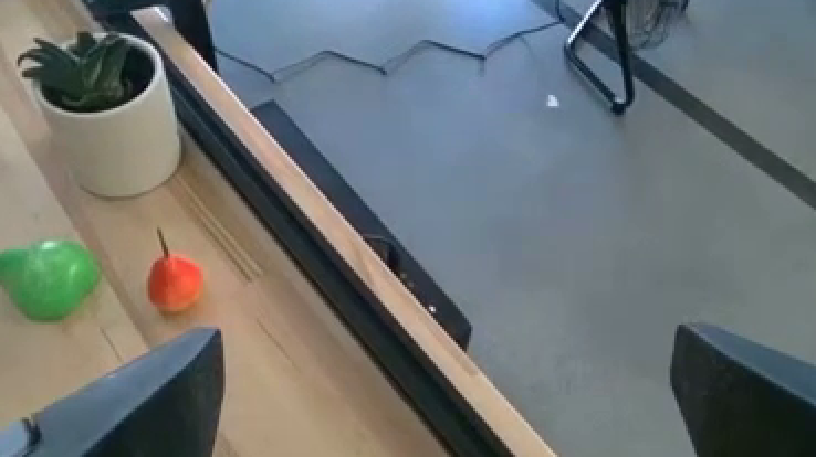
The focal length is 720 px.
If the robot's rightward approach in the camera view was meant to end in line with the green fruit near (49, 272), which error did it make, stopped short or overshot?
A) overshot
B) stopped short
A
Is the small potted plant near (98, 73) neither left of the centre nor in the exact middle of the photo?
A) yes
B) no
B
In a NumPy image array indexed as img[row, col] with row 0 at the top, is the row index of the green fruit near (49, 272) larger than that of the small potted plant near (98, 73)?
A) no
B) yes
B
